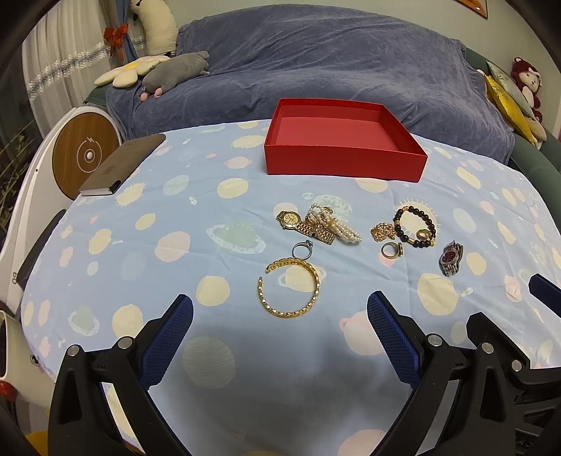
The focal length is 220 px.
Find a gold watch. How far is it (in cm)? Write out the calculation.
Pixel: (289, 219)
Edges: (277, 216), (334, 236)
Apparent span = √((334 - 277)² + (236 - 216)²) = 60 px
Real span ≈ 6.9 cm
Depth = focal length · real span / apparent span = 220 · 6.9 / 60 = 25.3 cm
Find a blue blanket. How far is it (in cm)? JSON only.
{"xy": [271, 53], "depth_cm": 90.0}
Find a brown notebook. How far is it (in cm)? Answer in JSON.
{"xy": [119, 165], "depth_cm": 35.7}
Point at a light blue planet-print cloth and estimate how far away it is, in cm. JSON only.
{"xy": [312, 383], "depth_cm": 14.2}
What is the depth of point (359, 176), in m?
0.29
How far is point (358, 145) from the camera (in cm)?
35.8
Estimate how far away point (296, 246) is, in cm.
22.7
